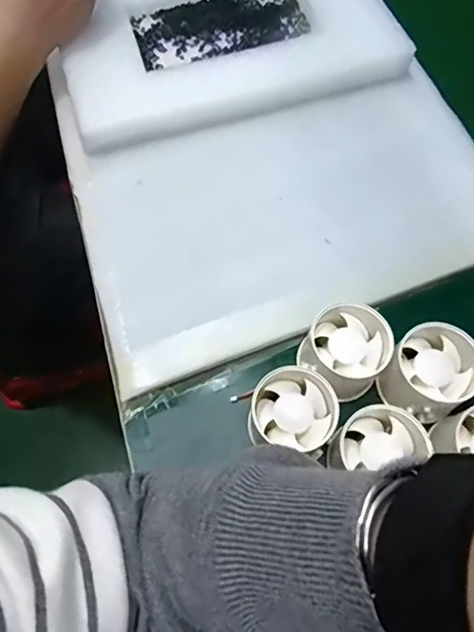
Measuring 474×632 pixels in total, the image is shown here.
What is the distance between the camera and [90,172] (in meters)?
0.42

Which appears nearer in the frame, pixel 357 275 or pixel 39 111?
pixel 357 275

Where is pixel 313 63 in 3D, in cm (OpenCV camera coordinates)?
(6.8, -22.4, 43.7)

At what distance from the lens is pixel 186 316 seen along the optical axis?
0.38 meters

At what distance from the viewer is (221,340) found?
368 millimetres

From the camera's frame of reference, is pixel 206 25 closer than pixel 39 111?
Yes

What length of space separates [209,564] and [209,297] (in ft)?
0.69

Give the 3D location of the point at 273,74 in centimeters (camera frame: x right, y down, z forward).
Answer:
(3.1, -21.0, 42.8)

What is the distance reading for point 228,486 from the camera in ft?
0.70

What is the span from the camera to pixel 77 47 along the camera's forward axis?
441mm

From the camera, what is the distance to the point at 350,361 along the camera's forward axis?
12.99 inches

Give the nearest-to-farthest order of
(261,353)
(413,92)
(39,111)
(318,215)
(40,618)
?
(40,618) → (261,353) → (318,215) → (413,92) → (39,111)

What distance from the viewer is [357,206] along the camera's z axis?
411 mm

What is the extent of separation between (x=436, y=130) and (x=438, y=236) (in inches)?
4.03

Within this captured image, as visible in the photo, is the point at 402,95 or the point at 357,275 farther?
the point at 402,95

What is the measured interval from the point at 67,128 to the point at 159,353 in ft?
0.74

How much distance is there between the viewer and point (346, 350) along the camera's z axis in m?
0.33

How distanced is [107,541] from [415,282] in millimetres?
281

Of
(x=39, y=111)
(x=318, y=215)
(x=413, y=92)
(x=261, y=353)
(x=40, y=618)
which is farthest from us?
(x=39, y=111)

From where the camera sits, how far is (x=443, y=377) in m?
0.33

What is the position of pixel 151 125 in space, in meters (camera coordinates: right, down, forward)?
(-0.073, -0.162, 0.416)

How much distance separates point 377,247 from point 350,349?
107mm

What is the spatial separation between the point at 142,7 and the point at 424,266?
14.43 inches
